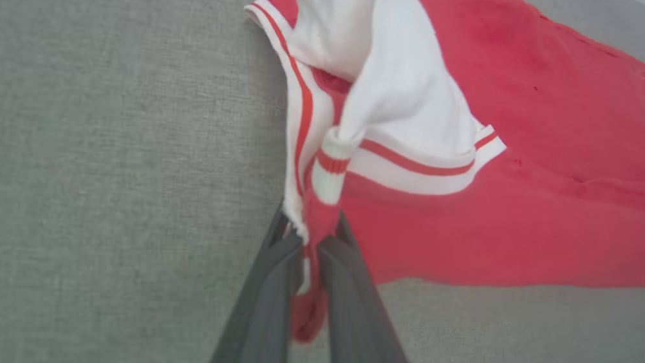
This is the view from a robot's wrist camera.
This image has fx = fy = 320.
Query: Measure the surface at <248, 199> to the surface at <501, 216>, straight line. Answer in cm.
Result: 16.1 centimetres.
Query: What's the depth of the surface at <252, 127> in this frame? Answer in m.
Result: 0.173 metres.
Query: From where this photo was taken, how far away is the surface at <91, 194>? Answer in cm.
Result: 14.5 centimetres.
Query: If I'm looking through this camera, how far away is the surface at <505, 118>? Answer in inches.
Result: 9.1 inches.
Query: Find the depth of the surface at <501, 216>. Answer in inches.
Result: 8.1 inches.
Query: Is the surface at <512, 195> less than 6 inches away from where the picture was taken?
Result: No.
